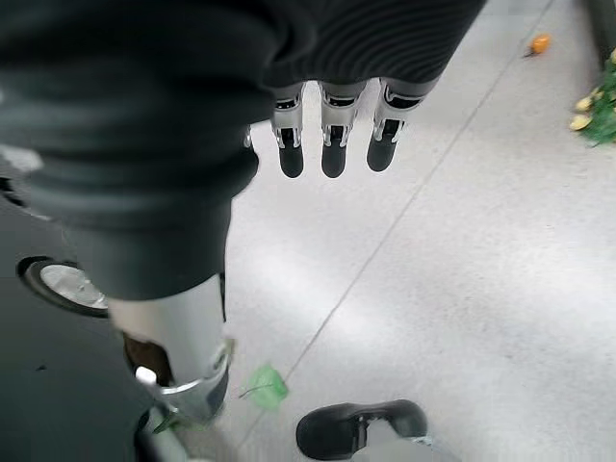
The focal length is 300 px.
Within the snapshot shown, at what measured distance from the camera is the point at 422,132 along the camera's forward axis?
641mm

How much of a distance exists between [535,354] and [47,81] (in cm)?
57.6

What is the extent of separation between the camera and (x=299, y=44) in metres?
0.063

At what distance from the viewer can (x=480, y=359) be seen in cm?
45.2

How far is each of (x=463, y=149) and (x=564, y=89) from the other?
219 millimetres

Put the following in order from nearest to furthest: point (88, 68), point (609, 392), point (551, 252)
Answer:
point (88, 68)
point (609, 392)
point (551, 252)

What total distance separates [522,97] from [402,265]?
419 mm

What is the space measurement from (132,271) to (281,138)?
126 mm

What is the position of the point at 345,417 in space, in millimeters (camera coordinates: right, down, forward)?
(76, 255, 450)

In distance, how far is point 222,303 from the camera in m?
0.084

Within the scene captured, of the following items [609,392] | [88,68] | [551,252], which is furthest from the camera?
[551,252]

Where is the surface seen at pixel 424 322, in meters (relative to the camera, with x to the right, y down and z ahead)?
(0.214, 0.126, 0.494)

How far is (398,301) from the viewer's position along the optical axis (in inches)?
20.45

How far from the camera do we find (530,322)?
1.479 feet

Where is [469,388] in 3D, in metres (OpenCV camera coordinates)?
(0.256, 0.208, 0.443)

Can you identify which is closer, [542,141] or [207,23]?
[207,23]

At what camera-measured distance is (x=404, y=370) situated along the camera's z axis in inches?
18.77

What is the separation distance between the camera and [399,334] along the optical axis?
49.9 cm

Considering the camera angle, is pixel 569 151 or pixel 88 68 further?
pixel 569 151

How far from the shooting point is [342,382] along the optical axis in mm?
497

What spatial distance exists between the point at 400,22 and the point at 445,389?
0.508 meters

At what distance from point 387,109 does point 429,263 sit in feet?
1.467

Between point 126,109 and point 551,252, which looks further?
point 551,252
